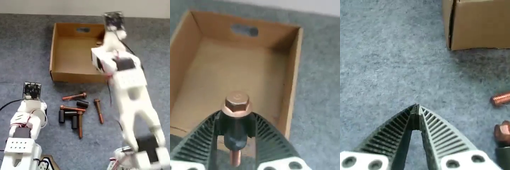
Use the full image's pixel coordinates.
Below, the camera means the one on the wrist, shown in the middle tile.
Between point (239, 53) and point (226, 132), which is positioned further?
point (239, 53)

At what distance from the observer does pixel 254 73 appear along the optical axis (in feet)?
0.954

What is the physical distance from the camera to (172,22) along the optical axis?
1.103ft

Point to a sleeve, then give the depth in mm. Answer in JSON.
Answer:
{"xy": [235, 132], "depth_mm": 113}

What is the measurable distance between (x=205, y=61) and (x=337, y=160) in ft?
0.887

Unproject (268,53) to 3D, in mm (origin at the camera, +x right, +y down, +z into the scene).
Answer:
(25, -59, 304)

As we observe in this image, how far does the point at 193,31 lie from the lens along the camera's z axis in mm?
284

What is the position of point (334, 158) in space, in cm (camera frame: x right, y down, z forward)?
(11.6, 10.8, 24.0)

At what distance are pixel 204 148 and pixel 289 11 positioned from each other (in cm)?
33.4

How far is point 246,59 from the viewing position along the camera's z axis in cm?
30.1

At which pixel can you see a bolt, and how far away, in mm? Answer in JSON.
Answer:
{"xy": [236, 103], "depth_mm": 106}

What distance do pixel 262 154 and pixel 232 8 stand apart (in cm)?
33.9

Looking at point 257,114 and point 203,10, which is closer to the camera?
point 257,114

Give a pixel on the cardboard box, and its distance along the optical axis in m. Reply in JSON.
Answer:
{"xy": [227, 77], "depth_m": 0.288}

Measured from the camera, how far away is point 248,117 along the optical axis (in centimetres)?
11.3

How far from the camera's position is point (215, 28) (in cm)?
29.2

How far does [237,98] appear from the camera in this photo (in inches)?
4.34

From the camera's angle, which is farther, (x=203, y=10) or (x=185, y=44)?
(x=203, y=10)

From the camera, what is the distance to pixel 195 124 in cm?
26.0

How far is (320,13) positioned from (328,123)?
22.6cm
